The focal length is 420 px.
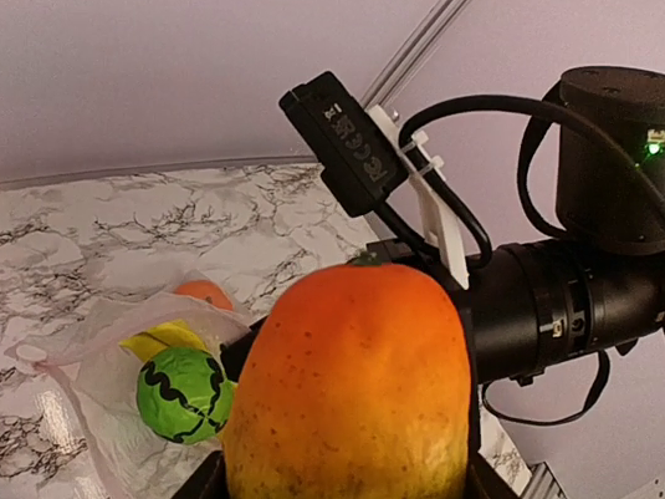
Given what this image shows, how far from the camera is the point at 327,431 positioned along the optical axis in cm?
6.8

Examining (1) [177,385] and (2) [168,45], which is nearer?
(1) [177,385]

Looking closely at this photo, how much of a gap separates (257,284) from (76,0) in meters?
0.41

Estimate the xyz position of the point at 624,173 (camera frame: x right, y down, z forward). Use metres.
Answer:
(0.096, -0.025, 0.114)

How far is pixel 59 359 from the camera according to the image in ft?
1.14

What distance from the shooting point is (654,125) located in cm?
9.9

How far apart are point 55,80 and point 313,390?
478mm

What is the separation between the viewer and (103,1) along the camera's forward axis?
1.098 feet

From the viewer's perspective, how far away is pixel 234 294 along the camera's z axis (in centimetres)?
51.7

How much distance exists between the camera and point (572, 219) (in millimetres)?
145

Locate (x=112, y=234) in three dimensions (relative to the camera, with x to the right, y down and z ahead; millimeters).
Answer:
(-268, -19, 464)

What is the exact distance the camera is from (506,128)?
1.963ft

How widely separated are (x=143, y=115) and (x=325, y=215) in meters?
0.34

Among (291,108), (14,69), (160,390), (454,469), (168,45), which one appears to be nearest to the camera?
(454,469)

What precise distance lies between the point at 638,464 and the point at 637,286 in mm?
630

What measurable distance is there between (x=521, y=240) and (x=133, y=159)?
597mm

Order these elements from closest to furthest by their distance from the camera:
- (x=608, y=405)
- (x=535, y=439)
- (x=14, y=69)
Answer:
(x=14, y=69) < (x=608, y=405) < (x=535, y=439)

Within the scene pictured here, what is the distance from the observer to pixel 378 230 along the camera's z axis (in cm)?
77.6

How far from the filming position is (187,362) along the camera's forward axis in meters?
0.29

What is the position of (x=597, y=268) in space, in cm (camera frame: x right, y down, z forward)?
(10.7, 0.7, 14.7)

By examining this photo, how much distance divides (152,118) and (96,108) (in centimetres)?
8.6

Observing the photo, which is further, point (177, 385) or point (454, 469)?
point (177, 385)

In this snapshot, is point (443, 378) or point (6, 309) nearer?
point (443, 378)
